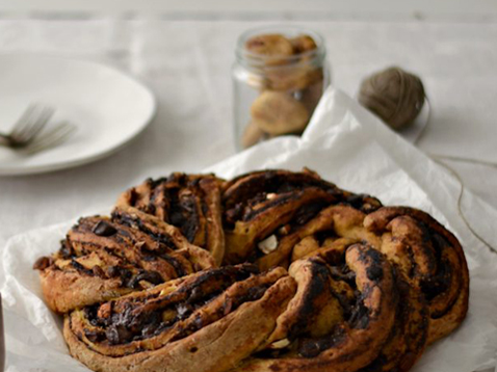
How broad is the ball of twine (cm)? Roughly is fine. 6
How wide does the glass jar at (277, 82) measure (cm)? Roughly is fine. 7
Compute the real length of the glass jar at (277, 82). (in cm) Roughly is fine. 11
